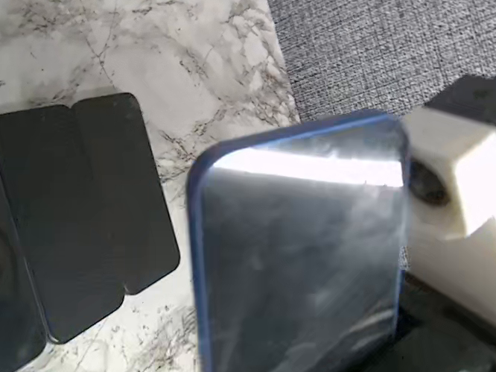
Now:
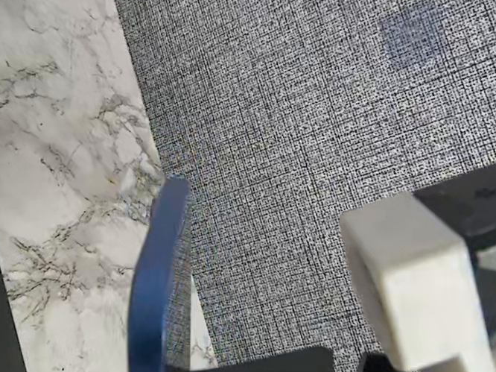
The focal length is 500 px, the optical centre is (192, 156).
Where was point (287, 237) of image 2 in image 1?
hidden
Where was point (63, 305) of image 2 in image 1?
hidden
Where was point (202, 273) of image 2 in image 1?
hidden
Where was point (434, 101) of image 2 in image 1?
out of view
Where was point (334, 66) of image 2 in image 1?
out of view
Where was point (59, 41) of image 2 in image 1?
out of view
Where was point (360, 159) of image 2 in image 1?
out of view
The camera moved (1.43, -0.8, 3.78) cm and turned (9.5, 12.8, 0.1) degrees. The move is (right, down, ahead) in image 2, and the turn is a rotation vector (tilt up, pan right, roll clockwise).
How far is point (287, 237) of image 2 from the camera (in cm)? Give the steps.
Same point in image 1: hidden, so can't triangulate
Depth ≈ 68.5 cm
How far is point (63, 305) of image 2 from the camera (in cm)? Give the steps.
Same point in image 1: hidden, so can't triangulate
Depth ≈ 42.5 cm
